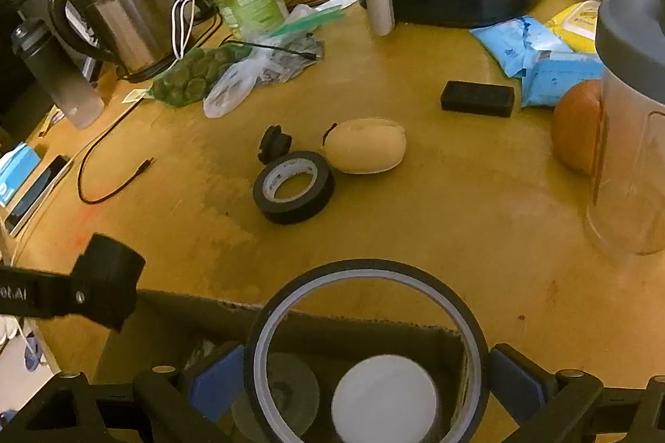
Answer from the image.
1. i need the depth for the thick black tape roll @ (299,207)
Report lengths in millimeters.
Looks like 357 millimeters.
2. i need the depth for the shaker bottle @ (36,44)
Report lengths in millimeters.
Looks like 489 millimeters.
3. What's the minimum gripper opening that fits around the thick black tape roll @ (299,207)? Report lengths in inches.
Looks like 2.8 inches.
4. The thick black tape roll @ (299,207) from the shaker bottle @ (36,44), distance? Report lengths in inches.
My estimate is 23.0 inches.
